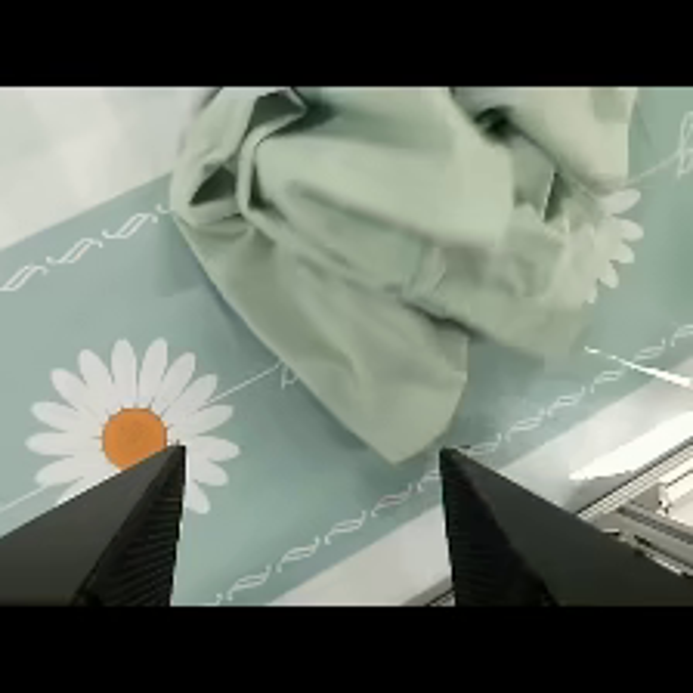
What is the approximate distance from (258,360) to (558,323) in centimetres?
20.4

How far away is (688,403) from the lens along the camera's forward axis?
52.4 cm

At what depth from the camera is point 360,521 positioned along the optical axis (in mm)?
472

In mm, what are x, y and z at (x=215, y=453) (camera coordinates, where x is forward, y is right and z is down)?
(448, -65, 57)

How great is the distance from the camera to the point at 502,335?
0.489 m

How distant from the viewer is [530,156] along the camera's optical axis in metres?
0.490

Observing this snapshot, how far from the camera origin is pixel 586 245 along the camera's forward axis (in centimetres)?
49.9

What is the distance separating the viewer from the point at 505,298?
1.604 feet

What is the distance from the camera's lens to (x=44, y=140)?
0.419m

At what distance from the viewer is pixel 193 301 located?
44.1 centimetres

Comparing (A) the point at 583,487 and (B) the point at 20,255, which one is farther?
(A) the point at 583,487

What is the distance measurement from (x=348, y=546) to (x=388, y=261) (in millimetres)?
182

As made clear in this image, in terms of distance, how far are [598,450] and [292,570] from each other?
22.5 cm

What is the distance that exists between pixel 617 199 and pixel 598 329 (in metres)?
0.090

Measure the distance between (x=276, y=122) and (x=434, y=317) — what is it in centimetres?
15.6

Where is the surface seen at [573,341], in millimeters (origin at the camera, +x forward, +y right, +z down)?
(502, 169, -11)

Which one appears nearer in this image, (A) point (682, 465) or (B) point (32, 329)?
(B) point (32, 329)

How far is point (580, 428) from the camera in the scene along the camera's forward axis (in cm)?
50.6

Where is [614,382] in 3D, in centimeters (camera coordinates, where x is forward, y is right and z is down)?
(51.0, 20.0, 1.6)

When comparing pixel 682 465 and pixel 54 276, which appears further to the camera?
pixel 682 465

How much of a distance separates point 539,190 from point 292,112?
0.561 ft
